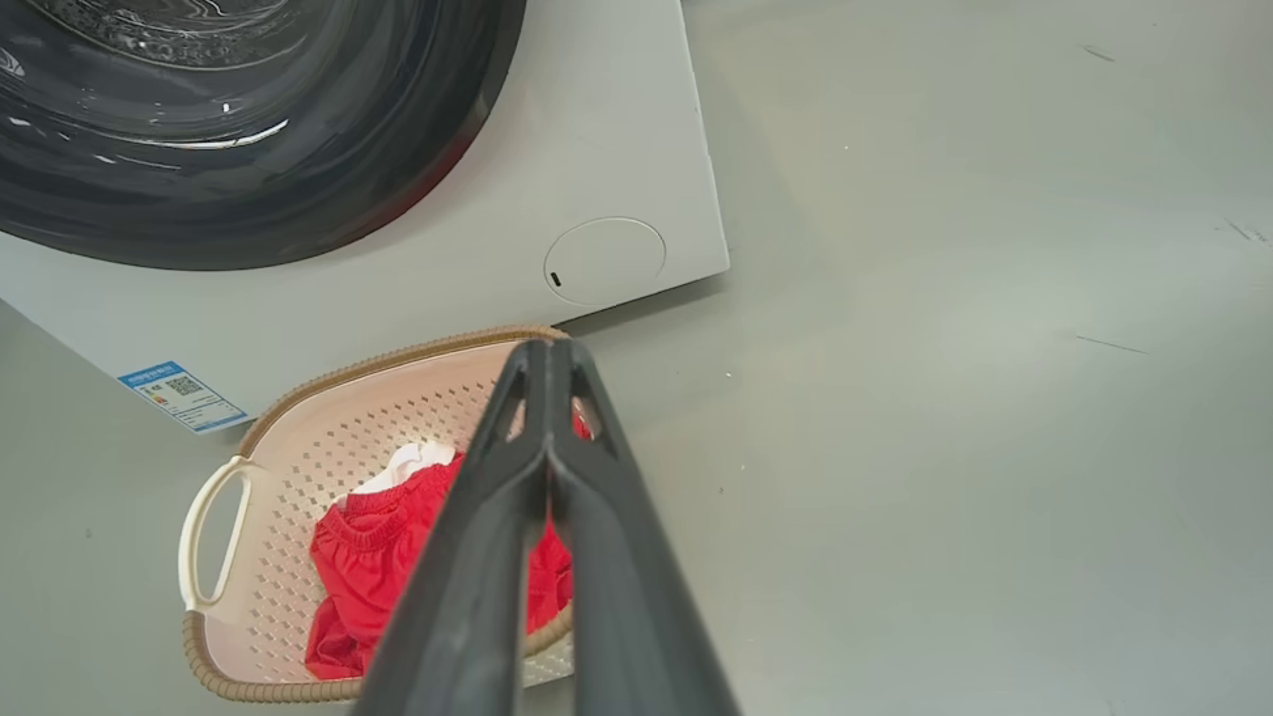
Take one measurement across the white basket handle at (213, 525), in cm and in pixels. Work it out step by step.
Physical size ≈ 11.0 cm
Edges: (188, 609), (235, 455)
Size in pixels = √((235 - 188)² + (609 - 455)²) = 161 px
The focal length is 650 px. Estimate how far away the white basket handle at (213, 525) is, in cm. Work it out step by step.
Depth = focal length × physical size / size in pixels = 650 × 11.0 / 161 = 44.4 cm
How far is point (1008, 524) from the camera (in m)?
0.439
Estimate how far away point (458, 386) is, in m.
0.527
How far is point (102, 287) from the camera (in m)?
0.538
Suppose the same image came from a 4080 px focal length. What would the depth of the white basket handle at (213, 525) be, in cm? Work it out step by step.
Depth = focal length × physical size / size in pixels = 4080 × 11.0 / 161 = 278.8 cm
